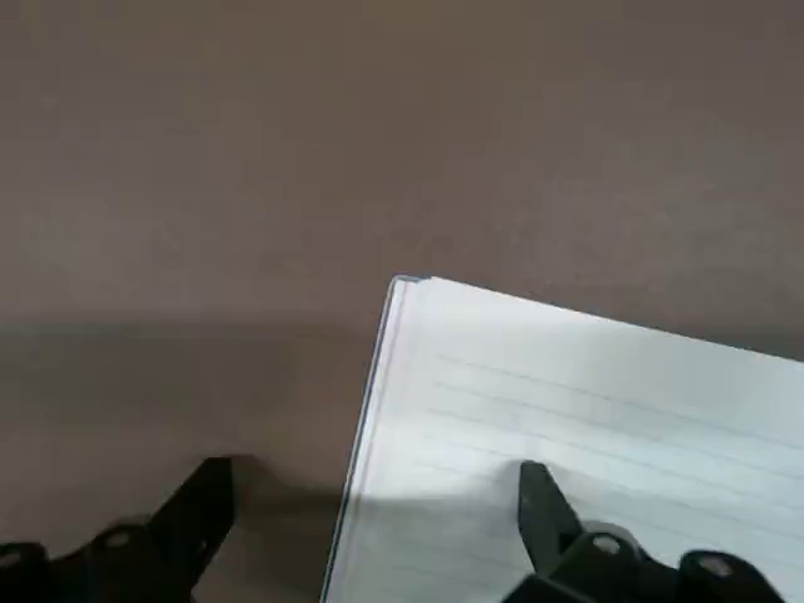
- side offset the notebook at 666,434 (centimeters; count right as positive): +8
